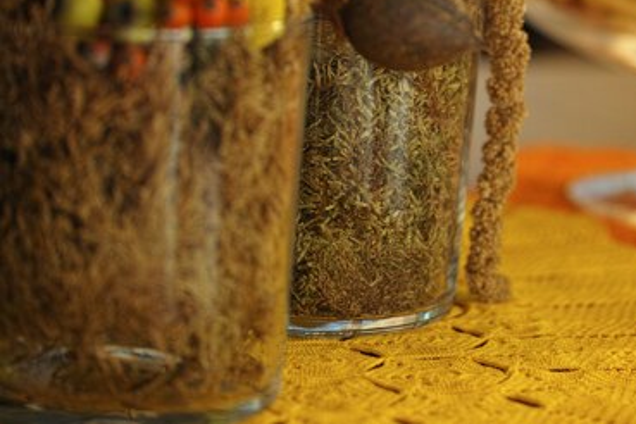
Prompt: Let me know the depth of the glass tumbler at (380, 192). Roughly is fine.
Response: 84 centimetres

Prompt: Given 100 centimetres, is the brown seed pod at (405, 19) nearer the camera than that?
Response: yes

Prompt: What is the Euclidean distance between the point at (57, 176) and the brown seed pod at (405, 19)? Roughly is fine.
Response: 12 centimetres

Prompt: If I'm looking through this camera, how far away is the glass vase with moss at (404, 93)? Roughly is fine.
Response: 84 centimetres

Prompt: Give an estimate of the distance between the glass vase with moss at (404, 93) and the glass tumbler at (380, 192). Roughly is fine.
Response: 3 centimetres

Prompt: In this picture, how far from the camera is the dried twig at (497, 135)? Roughly is fine.
Response: 90 centimetres

